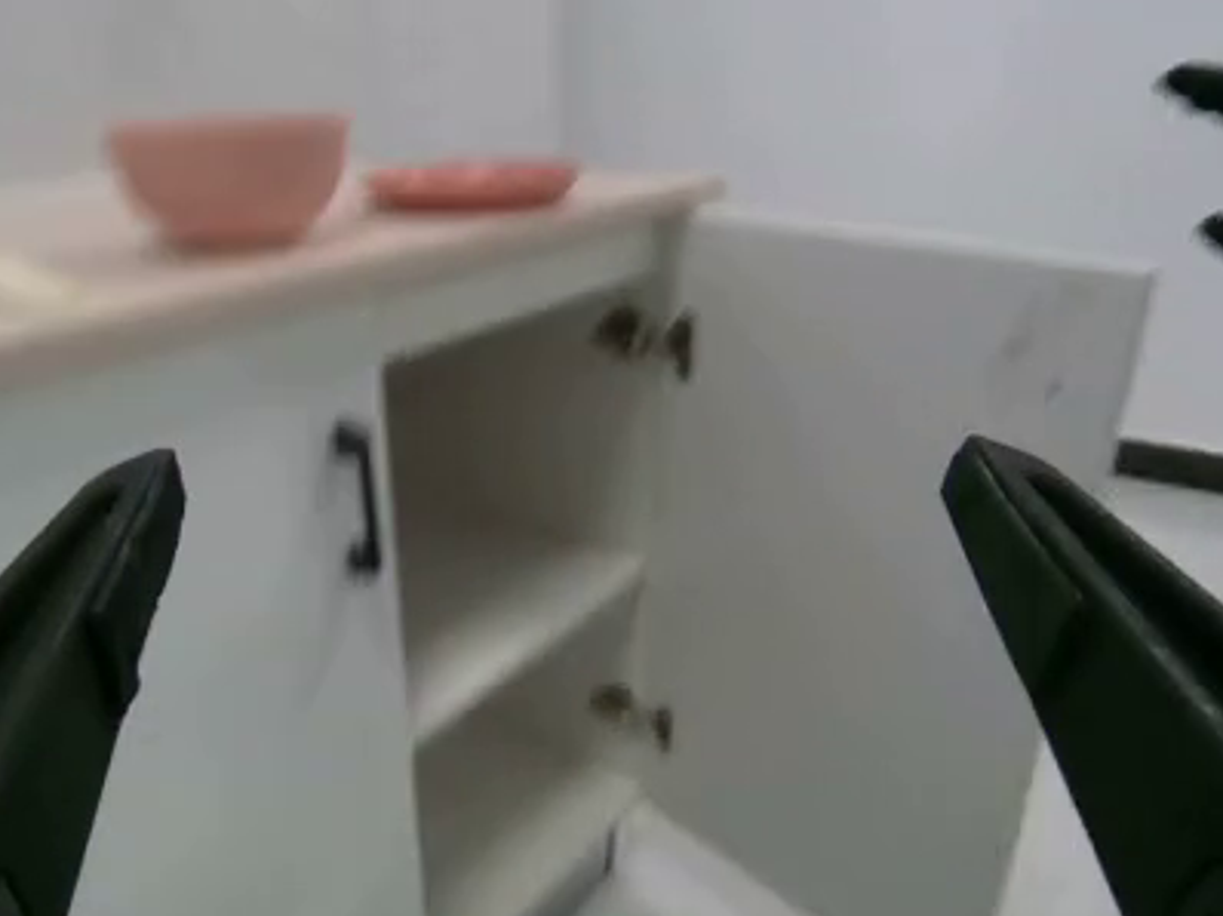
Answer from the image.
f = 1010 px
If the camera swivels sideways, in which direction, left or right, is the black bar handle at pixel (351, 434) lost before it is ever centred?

Right

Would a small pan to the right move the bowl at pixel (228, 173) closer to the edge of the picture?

Yes

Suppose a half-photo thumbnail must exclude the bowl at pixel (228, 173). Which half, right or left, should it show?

Right

